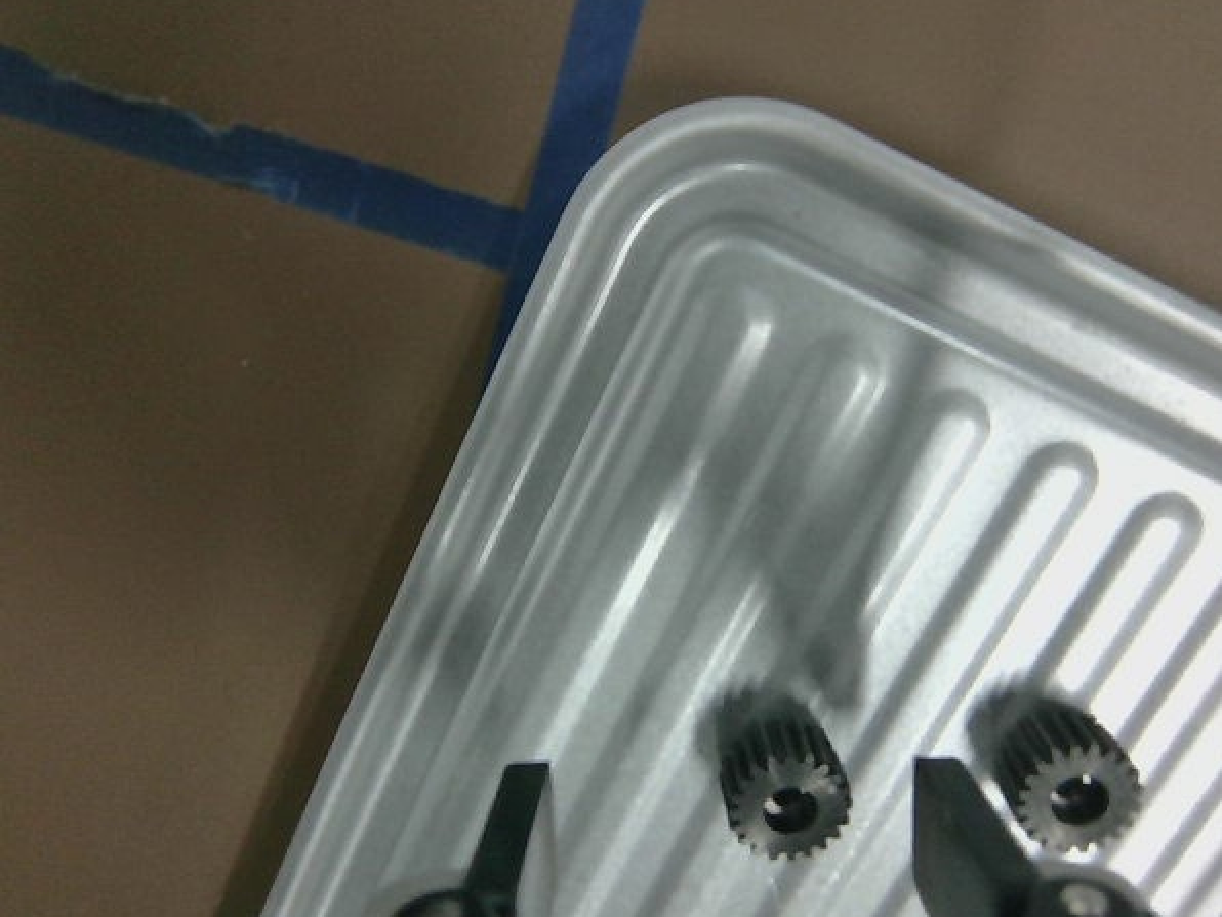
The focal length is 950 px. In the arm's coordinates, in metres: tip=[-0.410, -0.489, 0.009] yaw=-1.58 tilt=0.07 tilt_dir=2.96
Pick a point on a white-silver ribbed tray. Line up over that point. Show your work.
White-silver ribbed tray: at (677, 386)
Going straight down, the gripper lands at: (730, 809)
Error right in the picture ≈ -0.008 m
Error up in the picture ≈ 0.071 m
Picture right, in the arm's axes = (cos(yaw), sin(yaw)) = (cos(-1.58), sin(-1.58)) = (-0.009, -1.000)
Picture up, in the arm's axes = (-sin(yaw), cos(yaw)) = (1.000, -0.009)
Move = error right × picture right + error up × picture up = -0.008 × (-0.009, -1.000) + 0.071 × (1.000, -0.009) = (0.071, 0.007) m
Target = tip + move = (-0.410, -0.489) + (0.071, 0.007) = (-0.339, -0.482) m
Distance to move = √(0.071² + 0.007²) = 0.071 m
Lined up already (within 0.02 m)? 0.071 ≥ 0.02, so no
